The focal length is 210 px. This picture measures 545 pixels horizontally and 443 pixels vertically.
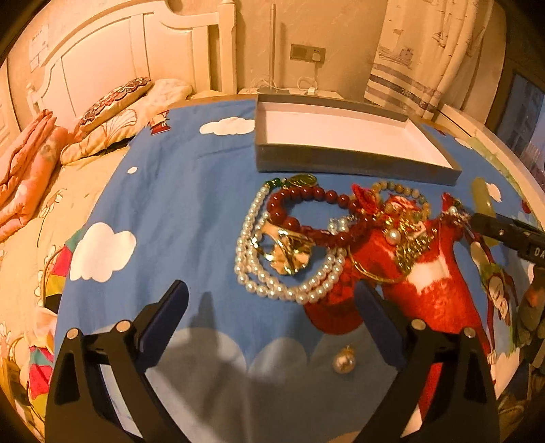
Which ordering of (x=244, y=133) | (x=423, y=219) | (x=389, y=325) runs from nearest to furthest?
1. (x=389, y=325)
2. (x=423, y=219)
3. (x=244, y=133)

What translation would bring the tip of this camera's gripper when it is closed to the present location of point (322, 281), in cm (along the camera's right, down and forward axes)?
(3.5, 0.4, 0.8)

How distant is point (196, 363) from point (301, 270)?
0.094m

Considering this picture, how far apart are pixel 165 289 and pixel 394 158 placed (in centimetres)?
24.7

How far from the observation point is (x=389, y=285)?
0.136m

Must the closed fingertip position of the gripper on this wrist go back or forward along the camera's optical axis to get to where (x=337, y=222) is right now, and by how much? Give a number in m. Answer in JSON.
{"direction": "forward", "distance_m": 0.037}

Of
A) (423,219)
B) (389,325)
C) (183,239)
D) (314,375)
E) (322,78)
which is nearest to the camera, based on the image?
(389,325)

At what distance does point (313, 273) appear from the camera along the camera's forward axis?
14.3 centimetres

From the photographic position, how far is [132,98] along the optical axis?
57.9 cm

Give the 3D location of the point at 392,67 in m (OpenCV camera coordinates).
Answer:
(0.484, -0.628, 0.561)

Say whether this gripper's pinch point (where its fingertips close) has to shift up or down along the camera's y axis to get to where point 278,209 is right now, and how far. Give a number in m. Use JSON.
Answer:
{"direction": "up", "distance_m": 0.045}

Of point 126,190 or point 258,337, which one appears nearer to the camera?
point 258,337

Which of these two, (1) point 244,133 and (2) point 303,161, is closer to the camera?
(2) point 303,161

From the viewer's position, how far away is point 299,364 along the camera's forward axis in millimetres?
104

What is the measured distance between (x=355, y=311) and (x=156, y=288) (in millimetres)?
139

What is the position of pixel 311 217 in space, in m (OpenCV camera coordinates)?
(0.034, -0.005, 0.175)

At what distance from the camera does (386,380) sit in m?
0.093

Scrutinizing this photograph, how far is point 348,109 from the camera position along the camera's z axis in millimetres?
307

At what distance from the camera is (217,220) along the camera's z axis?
0.169 metres

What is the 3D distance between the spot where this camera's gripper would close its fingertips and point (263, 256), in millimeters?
24

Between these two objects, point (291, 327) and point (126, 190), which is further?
point (126, 190)

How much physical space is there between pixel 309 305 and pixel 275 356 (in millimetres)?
40

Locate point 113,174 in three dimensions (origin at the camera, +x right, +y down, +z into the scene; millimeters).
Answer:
(-204, -64, 209)

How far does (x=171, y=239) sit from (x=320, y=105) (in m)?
0.304

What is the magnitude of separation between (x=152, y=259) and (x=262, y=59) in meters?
1.063

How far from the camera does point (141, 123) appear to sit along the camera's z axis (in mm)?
556

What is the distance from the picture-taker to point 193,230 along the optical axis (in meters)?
0.161
